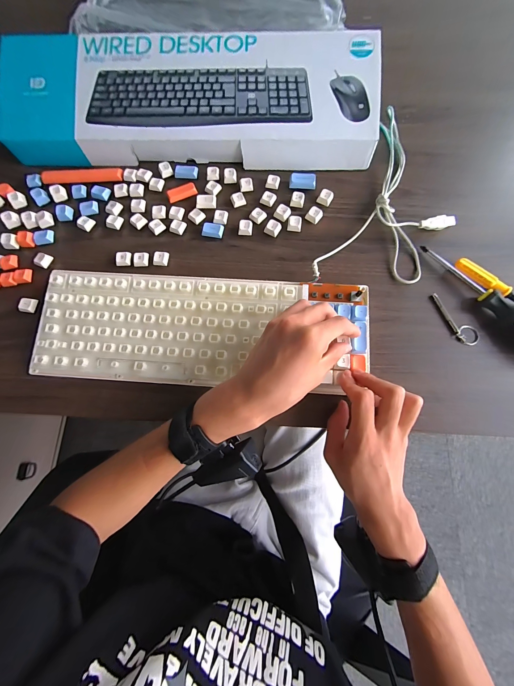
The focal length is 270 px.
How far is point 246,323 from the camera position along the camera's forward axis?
12.31 inches

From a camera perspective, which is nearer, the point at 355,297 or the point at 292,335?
the point at 292,335

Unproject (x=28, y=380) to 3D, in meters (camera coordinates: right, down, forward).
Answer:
(-0.276, 0.046, 0.323)

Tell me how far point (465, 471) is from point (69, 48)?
4.896ft

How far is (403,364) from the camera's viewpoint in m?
0.33

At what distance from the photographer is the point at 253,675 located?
239mm

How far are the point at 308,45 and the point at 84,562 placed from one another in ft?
2.14

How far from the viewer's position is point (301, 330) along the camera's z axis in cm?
23.1

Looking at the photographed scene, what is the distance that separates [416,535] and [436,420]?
12.1cm

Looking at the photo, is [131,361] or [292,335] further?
[131,361]

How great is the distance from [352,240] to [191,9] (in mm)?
573

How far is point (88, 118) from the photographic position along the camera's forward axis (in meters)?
0.36

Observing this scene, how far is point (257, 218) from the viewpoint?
0.36m

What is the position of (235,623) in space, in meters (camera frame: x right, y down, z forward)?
(-0.022, 0.281, 0.268)

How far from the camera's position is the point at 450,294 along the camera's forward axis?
0.34 m

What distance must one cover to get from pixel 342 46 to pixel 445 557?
1370 millimetres

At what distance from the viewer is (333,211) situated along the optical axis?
0.37 metres

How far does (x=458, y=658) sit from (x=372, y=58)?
672 mm

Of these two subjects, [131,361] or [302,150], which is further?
[302,150]

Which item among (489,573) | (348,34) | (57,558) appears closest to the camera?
(57,558)

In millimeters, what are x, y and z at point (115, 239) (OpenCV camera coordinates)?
(-198, -144, 373)

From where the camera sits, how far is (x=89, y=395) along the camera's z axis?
315 mm

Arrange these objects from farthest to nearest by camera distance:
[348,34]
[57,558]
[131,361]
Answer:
[348,34] > [131,361] > [57,558]
